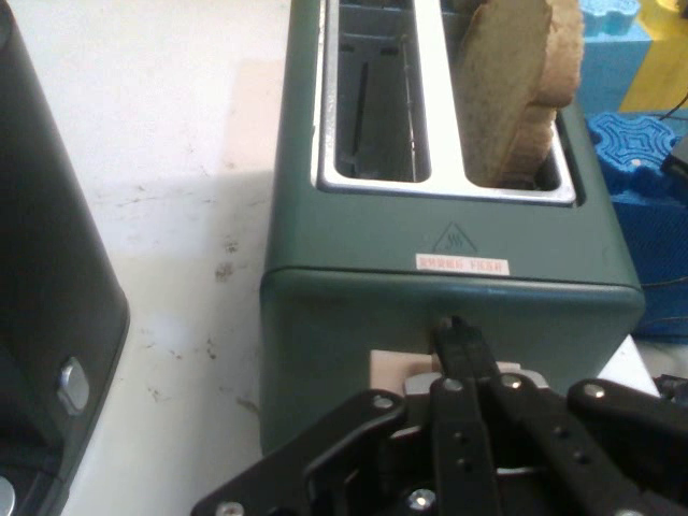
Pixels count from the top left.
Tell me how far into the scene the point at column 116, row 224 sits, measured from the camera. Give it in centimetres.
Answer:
41.5 centimetres
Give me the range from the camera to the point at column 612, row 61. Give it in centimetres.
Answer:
115.3 centimetres
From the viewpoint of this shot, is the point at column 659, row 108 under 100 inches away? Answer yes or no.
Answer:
yes
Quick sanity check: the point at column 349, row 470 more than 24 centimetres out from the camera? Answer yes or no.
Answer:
no
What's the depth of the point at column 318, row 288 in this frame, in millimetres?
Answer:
206 millimetres
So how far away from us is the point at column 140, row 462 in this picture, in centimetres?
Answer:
32.0 centimetres
